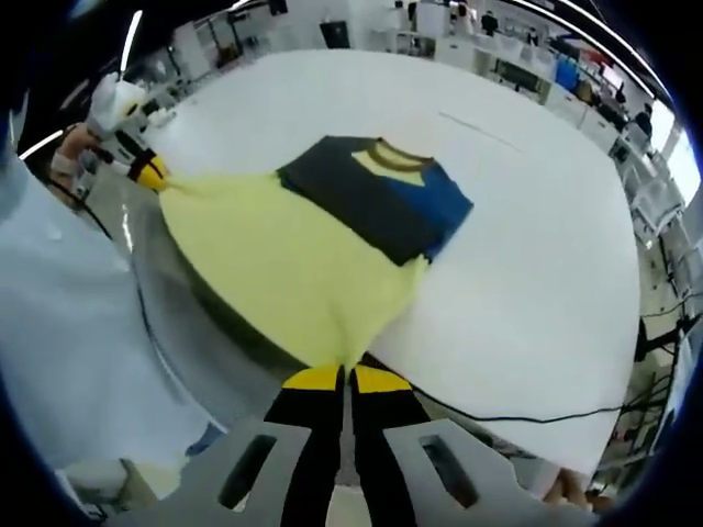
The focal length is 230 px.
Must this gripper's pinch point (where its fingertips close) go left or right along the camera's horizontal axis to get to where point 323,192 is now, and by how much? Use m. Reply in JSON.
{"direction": "left", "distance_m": 0.051}

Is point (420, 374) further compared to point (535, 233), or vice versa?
point (535, 233)

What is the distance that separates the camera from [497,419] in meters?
0.200

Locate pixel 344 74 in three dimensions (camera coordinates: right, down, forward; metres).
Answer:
(-0.011, -0.746, 0.692)

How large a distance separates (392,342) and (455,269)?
0.434 feet

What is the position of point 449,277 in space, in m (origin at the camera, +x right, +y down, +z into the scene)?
(0.140, 0.018, 0.295)

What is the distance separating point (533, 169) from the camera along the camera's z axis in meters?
0.378

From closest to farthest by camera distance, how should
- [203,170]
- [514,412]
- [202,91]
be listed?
[514,412]
[203,170]
[202,91]

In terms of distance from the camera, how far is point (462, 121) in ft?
1.541

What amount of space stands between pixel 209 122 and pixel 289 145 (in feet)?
1.673

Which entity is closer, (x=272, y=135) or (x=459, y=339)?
(x=459, y=339)

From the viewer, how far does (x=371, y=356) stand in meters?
0.269

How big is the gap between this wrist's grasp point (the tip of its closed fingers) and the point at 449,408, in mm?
188

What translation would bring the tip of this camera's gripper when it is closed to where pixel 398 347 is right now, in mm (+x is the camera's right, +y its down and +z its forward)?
(50, 46, 136)

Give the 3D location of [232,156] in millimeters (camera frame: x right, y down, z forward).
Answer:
(-288, -269, 489)

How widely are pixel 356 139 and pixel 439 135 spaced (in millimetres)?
192

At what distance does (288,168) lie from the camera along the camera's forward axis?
41.3 cm

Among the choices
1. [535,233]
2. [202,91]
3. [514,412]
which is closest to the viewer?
[514,412]

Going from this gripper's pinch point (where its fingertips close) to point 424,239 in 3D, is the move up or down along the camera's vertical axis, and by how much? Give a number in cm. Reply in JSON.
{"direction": "up", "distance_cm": 8.9}

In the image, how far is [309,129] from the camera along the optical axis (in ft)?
1.622

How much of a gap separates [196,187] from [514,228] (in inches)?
19.99

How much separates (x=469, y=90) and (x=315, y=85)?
1.834 feet

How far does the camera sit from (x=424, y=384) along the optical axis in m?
0.239

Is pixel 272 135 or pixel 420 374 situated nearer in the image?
pixel 420 374

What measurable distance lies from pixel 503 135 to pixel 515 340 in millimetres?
515

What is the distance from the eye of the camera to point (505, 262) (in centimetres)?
29.3

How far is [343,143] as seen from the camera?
44.3 cm
